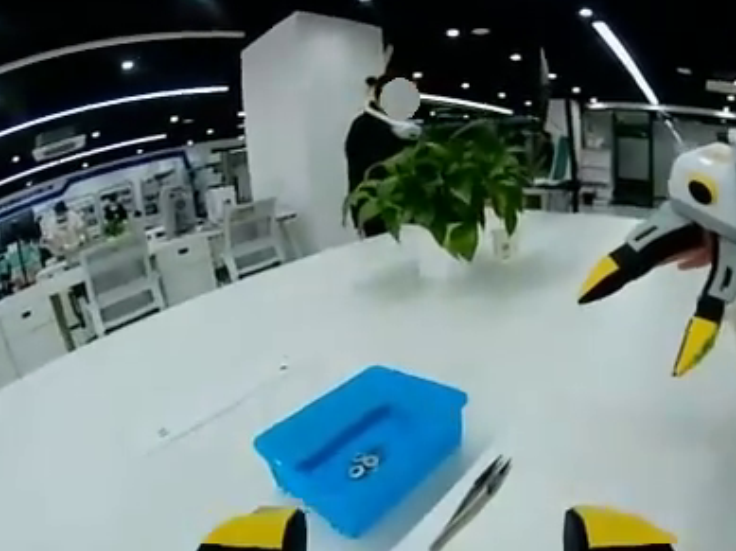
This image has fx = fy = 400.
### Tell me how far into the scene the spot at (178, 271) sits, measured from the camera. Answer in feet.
8.3 ft.

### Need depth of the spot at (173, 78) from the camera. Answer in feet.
13.5 ft.

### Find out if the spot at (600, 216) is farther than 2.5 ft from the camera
Yes.

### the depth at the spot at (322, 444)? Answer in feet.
1.2 ft.

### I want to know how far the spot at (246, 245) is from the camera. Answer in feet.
9.6 ft.

